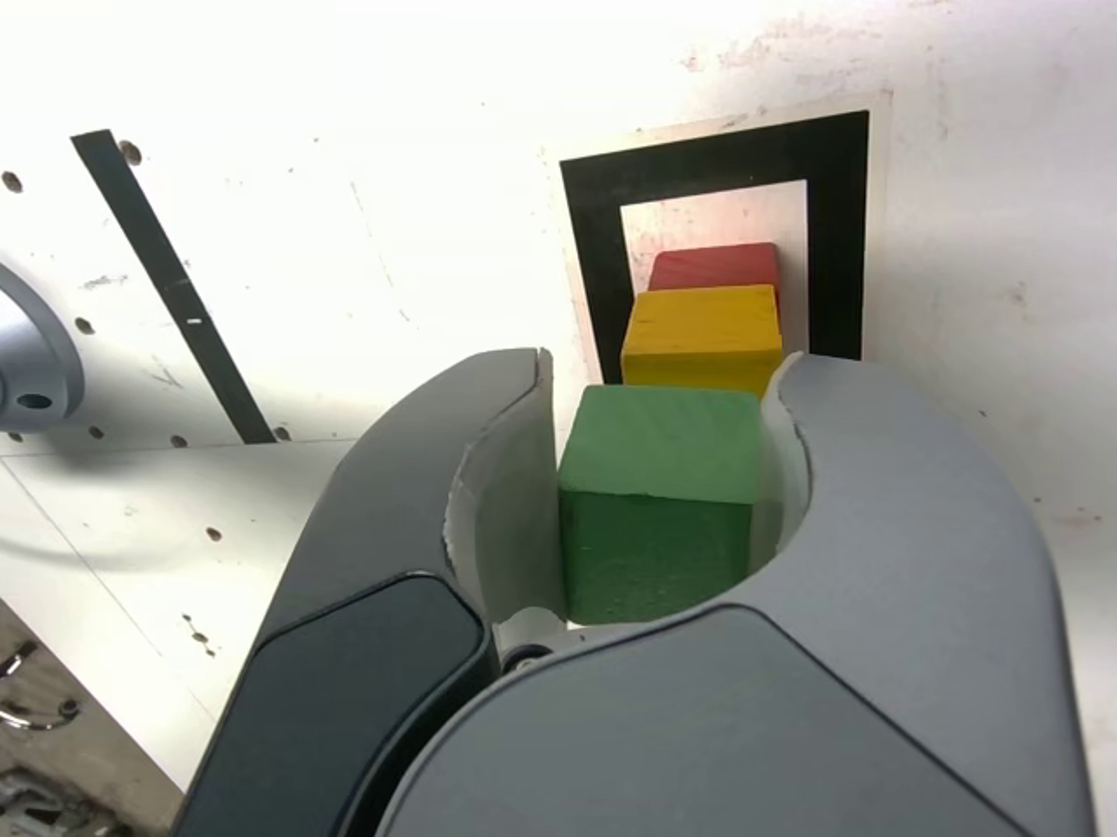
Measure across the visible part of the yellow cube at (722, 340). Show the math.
Physical size ≈ 4.0 cm
Edge pixels: (625, 340), (781, 340)
Size in the image = 781 − 625 = 156 px
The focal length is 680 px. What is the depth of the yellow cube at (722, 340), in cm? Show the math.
Distance from the camera = focal length × physical size ÷ size in the image = 680 × 4.0 ÷ 156 = 17.4 cm
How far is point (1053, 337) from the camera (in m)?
0.230
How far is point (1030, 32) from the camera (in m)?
0.185
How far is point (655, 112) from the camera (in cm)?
21.6
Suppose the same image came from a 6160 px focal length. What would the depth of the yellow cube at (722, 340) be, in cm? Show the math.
Distance from the camera = focal length × physical size ÷ size in the image = 6160 × 4.0 ÷ 156 = 157.9 cm
